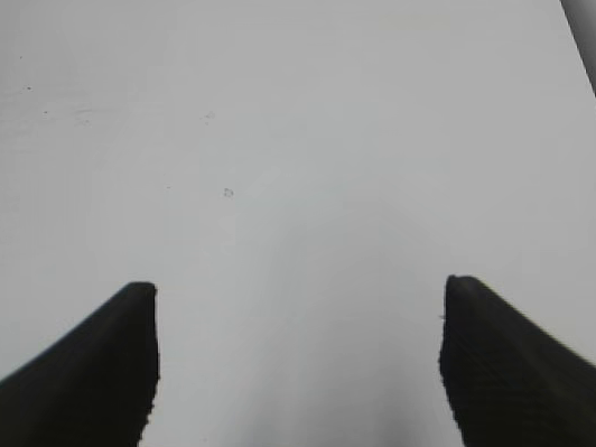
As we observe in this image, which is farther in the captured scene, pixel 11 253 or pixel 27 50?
pixel 27 50

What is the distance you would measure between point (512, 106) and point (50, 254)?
1.312ft

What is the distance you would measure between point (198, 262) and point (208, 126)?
0.132 metres

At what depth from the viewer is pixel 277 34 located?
53.1 cm

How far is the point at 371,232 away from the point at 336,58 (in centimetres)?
19.8

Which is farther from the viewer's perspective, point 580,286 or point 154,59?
point 154,59

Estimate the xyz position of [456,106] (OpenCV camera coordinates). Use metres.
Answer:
(0.143, -0.105, 0.491)

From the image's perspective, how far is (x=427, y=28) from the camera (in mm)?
555

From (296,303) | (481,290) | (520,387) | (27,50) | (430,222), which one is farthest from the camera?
(27,50)

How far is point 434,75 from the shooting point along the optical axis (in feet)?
1.683

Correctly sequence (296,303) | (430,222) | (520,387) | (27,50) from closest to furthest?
1. (520,387)
2. (296,303)
3. (430,222)
4. (27,50)

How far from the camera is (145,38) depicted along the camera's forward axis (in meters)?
0.513

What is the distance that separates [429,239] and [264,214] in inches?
4.87

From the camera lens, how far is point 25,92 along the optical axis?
18.17 inches

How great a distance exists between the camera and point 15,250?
1.239 feet

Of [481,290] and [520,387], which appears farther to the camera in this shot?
[481,290]

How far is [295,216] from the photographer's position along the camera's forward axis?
41.0 cm

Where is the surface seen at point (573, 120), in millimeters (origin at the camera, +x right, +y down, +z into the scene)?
(247, -93, 489)

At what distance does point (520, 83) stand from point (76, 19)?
42.2 centimetres

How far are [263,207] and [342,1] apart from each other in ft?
0.922

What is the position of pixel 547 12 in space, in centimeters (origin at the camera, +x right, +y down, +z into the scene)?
(26.8, -22.6, 58.3)

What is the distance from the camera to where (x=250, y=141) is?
45.1 centimetres

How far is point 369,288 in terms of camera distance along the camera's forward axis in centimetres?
38.0
